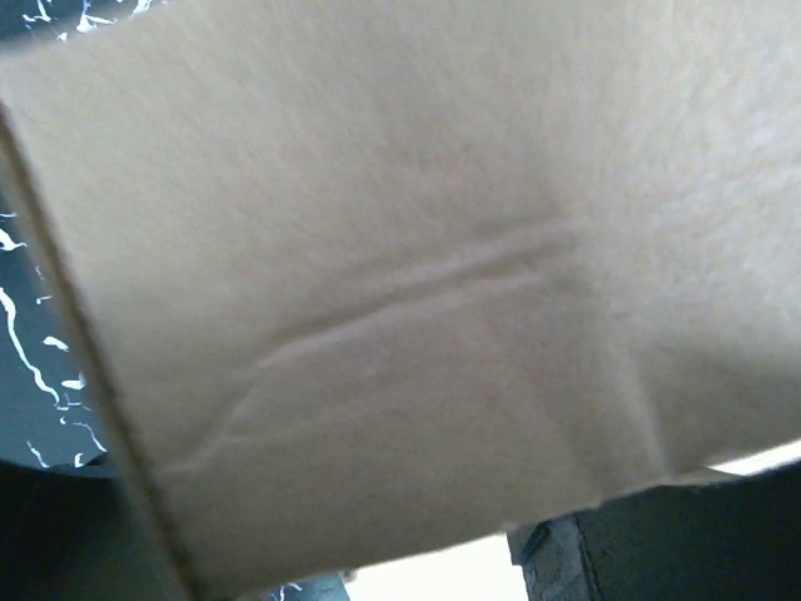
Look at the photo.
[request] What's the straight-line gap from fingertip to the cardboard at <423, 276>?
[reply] Around 4.0 inches, I'd say.
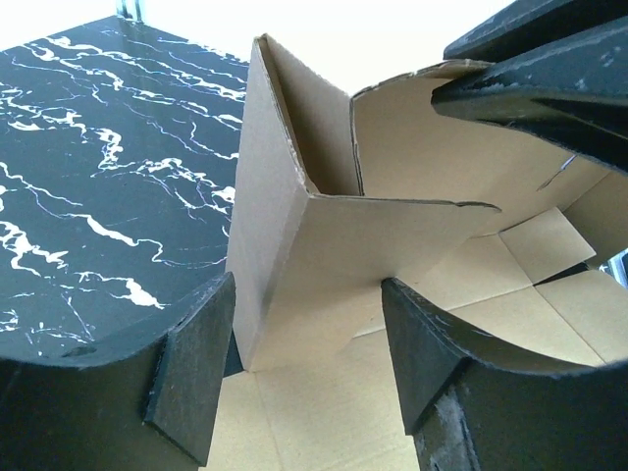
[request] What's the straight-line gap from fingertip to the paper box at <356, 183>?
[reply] Around 2.1 inches, I'd say.
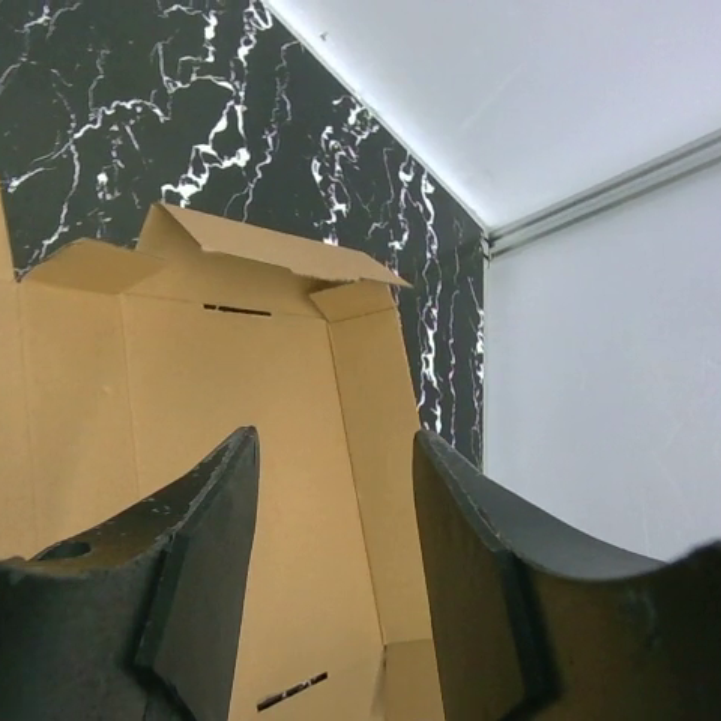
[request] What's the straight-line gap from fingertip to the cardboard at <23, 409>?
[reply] Around 8.7 inches, I'd say.
